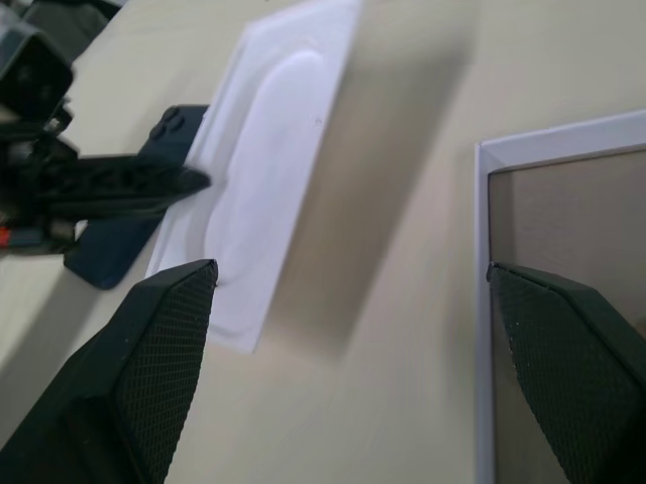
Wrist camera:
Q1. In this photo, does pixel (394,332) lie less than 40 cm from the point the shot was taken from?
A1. yes

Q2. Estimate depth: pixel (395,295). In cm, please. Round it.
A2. That's 16 cm.

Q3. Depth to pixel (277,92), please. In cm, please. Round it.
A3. Looks like 21 cm.

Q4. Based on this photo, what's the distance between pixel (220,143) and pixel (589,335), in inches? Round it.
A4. Around 7 in.

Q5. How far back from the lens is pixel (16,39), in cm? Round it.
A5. Estimated at 17 cm.

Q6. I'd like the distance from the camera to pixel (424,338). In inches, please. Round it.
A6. Approximately 6 in.

